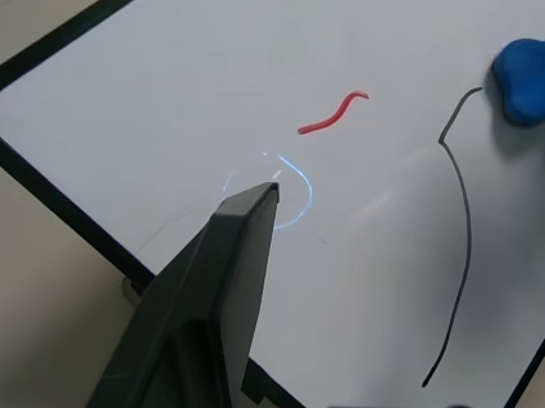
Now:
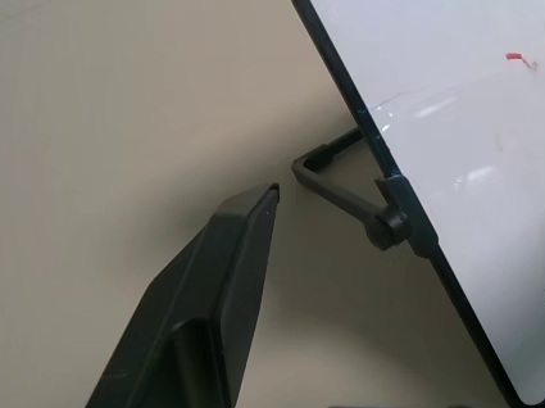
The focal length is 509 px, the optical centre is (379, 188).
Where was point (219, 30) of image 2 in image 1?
hidden
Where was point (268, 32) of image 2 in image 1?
hidden
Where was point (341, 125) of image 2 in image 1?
hidden
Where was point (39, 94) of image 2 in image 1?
out of view
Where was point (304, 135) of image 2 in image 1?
hidden
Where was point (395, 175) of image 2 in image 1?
hidden
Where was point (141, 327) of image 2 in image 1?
on the gripper
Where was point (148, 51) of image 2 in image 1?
out of view
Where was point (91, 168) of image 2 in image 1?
out of view
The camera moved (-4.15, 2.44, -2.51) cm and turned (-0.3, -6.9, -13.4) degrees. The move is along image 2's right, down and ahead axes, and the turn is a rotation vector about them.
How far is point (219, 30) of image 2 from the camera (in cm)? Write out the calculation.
Match in image 1: hidden, so can't triangulate
Depth by eye ≈ 33.0 cm
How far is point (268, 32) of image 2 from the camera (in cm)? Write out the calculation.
Match in image 1: hidden, so can't triangulate
Depth by eye ≈ 33.5 cm
